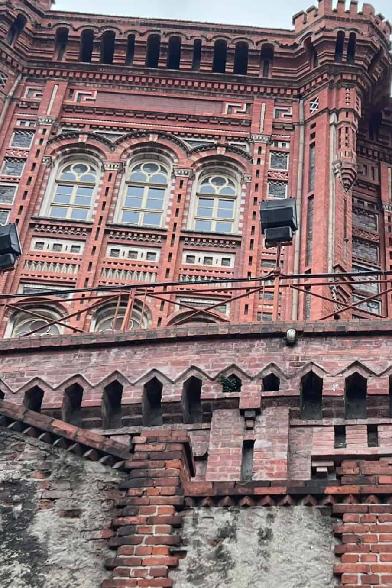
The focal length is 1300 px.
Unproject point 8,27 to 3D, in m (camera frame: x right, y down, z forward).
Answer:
(-3.98, -5.66, 27.76)

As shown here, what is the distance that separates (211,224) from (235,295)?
2.08 meters

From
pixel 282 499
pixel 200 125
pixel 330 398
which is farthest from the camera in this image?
pixel 200 125

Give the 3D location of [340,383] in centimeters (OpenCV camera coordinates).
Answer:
(175, 109, 1574)

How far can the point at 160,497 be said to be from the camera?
1019 centimetres

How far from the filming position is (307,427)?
1542cm

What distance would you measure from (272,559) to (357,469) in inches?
39.5

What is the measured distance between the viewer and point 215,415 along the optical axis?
1545 centimetres

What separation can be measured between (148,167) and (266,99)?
3059 millimetres

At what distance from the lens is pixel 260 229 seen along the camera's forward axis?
24623 mm

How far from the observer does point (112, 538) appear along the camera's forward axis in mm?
10050

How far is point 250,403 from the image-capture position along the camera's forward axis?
15.5 meters

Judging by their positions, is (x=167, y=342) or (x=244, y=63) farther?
(x=244, y=63)

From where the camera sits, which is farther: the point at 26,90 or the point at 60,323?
the point at 26,90

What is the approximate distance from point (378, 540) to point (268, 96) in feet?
62.0

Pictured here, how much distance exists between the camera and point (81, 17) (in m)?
28.3

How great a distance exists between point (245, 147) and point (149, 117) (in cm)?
221

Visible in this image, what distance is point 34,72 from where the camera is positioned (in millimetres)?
27830

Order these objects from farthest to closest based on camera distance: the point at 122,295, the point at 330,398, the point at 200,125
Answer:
the point at 200,125, the point at 122,295, the point at 330,398

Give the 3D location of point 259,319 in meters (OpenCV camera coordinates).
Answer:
(1.10, 0.44, 22.68)

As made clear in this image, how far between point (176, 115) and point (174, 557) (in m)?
18.2

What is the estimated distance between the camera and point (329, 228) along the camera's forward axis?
2369cm

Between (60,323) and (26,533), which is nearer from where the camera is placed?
(26,533)
